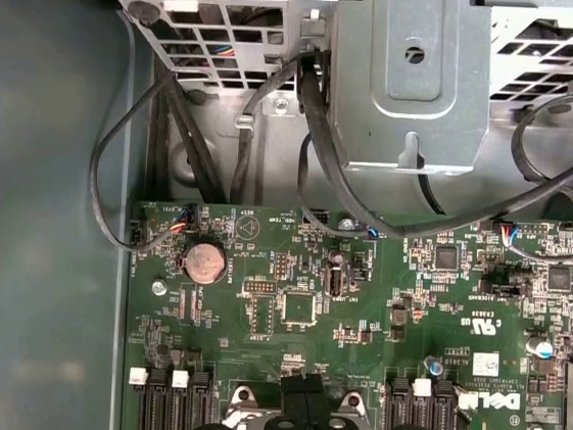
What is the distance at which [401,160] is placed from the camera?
0.424 feet

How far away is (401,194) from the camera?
0.727 feet

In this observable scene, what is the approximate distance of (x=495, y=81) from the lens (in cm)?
19.2

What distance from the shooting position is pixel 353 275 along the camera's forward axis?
20.1 centimetres

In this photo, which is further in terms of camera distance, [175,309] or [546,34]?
[175,309]

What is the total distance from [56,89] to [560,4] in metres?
0.172

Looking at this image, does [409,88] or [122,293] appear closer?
[409,88]

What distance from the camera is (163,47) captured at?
17.1cm

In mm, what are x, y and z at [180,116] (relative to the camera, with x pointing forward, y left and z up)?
(217, 57, 52)

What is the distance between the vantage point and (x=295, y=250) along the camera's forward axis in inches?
8.16

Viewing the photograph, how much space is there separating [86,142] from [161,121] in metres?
0.063

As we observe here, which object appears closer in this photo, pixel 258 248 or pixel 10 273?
pixel 10 273

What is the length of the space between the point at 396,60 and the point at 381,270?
0.362 ft

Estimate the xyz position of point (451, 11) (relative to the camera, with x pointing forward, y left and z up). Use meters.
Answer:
(0.129, -0.052, 0.064)

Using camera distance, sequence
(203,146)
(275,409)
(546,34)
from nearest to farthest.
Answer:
(546,34) < (275,409) < (203,146)

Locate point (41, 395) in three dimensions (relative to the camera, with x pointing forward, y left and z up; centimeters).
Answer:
(13.9, 8.7, -6.4)

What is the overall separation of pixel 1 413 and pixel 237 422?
0.104 meters

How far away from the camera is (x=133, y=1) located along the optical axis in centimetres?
13.7

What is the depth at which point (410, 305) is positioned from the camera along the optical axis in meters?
0.205

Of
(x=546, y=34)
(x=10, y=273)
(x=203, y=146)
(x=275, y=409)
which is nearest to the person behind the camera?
(x=10, y=273)

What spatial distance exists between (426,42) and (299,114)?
101 mm

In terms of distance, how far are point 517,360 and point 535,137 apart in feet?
0.394

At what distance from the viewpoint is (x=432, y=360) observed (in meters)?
0.200
